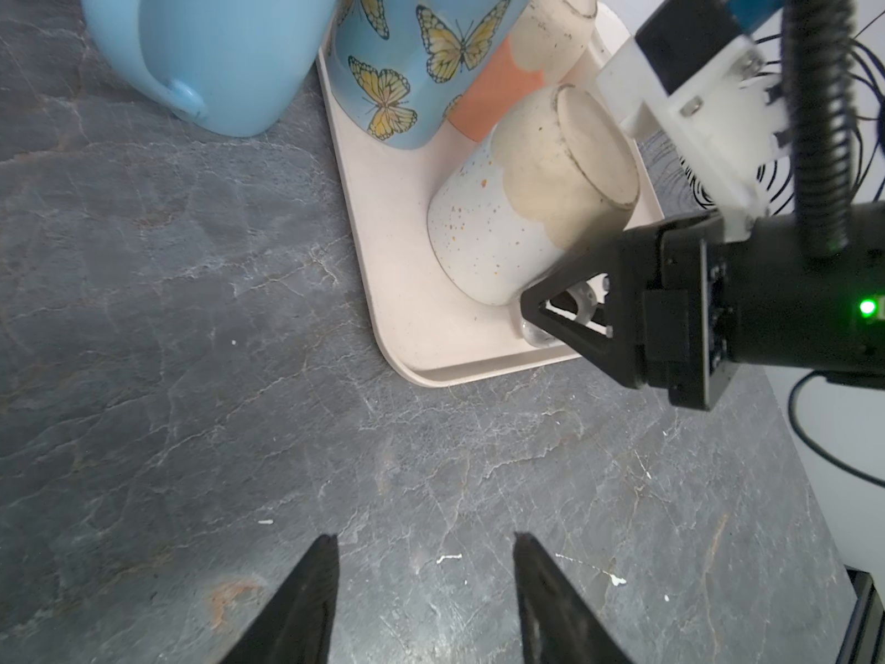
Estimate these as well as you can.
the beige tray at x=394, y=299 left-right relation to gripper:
Left
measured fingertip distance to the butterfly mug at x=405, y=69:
213 millimetres
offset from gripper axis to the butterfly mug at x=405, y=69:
Left 9 millimetres and up 119 millimetres
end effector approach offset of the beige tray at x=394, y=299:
136 millimetres
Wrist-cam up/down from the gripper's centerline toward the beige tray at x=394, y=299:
Up
